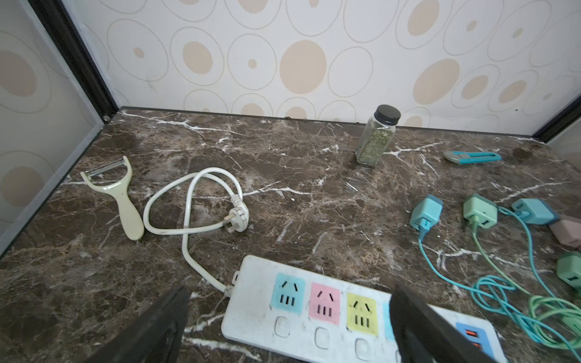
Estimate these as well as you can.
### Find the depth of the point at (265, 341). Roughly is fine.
20 centimeters.

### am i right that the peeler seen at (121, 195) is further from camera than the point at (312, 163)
No.

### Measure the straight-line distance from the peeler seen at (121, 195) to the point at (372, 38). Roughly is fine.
53 centimeters.

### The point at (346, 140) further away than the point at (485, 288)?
Yes.

